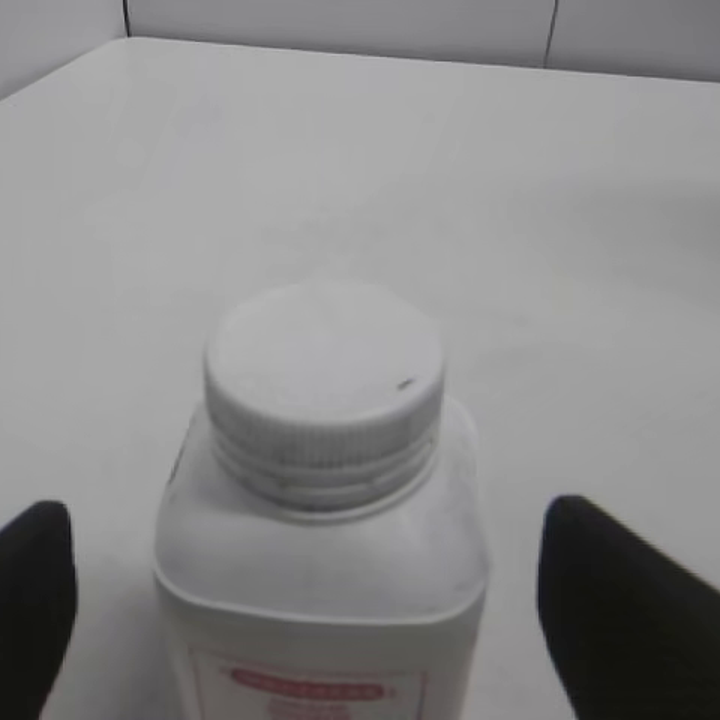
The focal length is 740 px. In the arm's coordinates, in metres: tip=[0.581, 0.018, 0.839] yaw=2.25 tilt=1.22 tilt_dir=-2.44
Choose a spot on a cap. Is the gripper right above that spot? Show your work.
Cap: at (321, 387)
Where the gripper would land: (307, 553)
Offset right in the image ≈ 0.003 m
Offset up in the image ≈ 0.012 m
Image right, in the arm's axes = (cos(yaw), sin(yaw)) = (cos(2.25), sin(2.25)) = (-0.628, 0.778)
Image up, in the arm's axes = (-sin(yaw), cos(yaw)) = (-0.778, -0.628)
Move = offset right × image right + offset up × image up = 0.003 × (-0.628, 0.778) + 0.012 × (-0.778, -0.628) = (-0.011, -0.005) m
Goal = tip + move = (0.581, 0.018) + (-0.011, -0.005) = (0.570, 0.013) m
Length of the move = √((-0.011)² + (-0.005)²) = 0.012 m
Lined up (within 0.02 m)? 0.012 < 0.02, so yes
